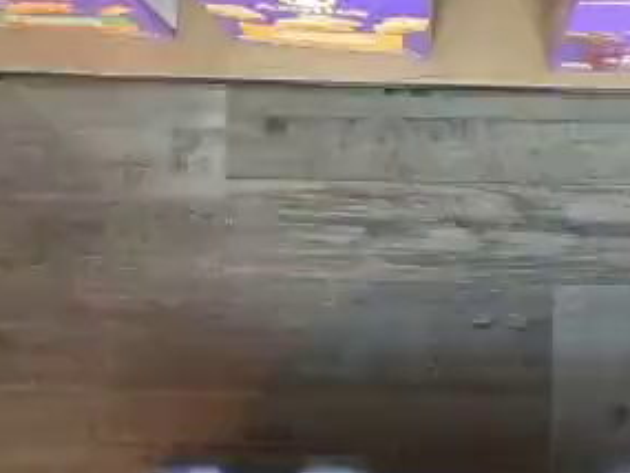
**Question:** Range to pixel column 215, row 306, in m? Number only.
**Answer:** 1.014

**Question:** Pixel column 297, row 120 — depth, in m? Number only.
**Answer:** 1.013

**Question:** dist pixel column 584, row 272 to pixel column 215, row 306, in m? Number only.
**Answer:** 0.280

